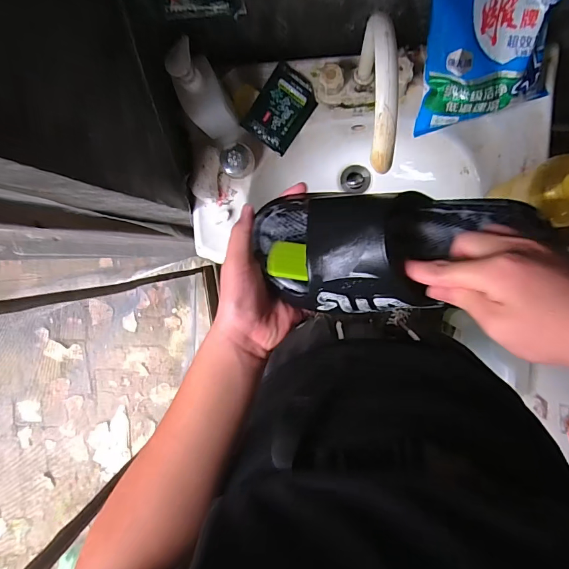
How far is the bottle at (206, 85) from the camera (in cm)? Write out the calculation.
Opposite edges: (177, 41), (232, 145)
Real size: about 17.5 cm
Apparent size = sqrt((232 - 177)^2 + (145 - 41)^2) = 118 px
Focal length: about 380 px
Distance from the camera = focal length * real size / apparent size = 380 * 17.5 / 118 = 56.4 cm
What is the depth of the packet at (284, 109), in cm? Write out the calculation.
Opposite edges: (305, 76), (260, 141)
Real size: about 13.4 cm
Apparent size = sqrt((305 - 260)^2 + (141 - 76)^2) = 79 px
Distance from the camera = focal length * real size / apparent size = 380 * 13.4 / 79 = 64.5 cm
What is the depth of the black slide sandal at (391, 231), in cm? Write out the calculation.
Opposite edges: (253, 248), (557, 242)
Real size: about 28.0 cm
Apparent size = sqrt((557 - 253)^2 + (248 - 242)^2) = 304 px
Distance from the camera = focal length * real size / apparent size = 380 * 28.0 / 304 = 35.0 cm
